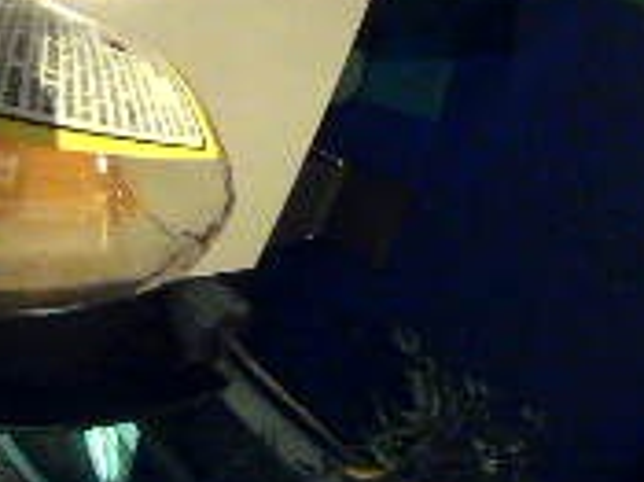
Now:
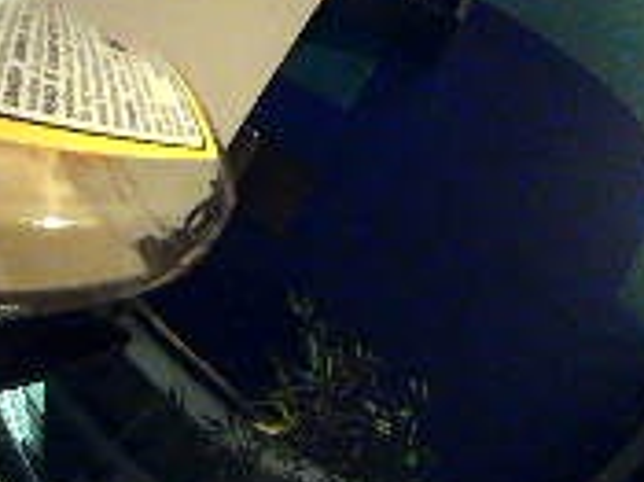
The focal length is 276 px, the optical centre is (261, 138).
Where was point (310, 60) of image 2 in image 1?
[387, 78]
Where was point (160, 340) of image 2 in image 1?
[259, 386]
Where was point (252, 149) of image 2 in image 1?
[335, 176]
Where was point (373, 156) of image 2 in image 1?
[469, 166]
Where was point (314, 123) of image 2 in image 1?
[400, 142]
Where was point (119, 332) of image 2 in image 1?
[216, 378]
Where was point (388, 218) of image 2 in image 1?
[495, 233]
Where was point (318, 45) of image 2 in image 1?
[390, 61]
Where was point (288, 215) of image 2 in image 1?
[386, 245]
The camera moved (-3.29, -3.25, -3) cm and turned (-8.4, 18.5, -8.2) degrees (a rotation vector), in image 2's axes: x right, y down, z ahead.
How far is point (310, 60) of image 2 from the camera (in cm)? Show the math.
In image 1: (387, 78)
Lens distortion: too large to triangulate
Depth: about 154.6 cm
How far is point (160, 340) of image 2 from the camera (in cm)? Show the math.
In image 1: (259, 386)
Lens distortion: too large to triangulate
Depth: about 226.5 cm
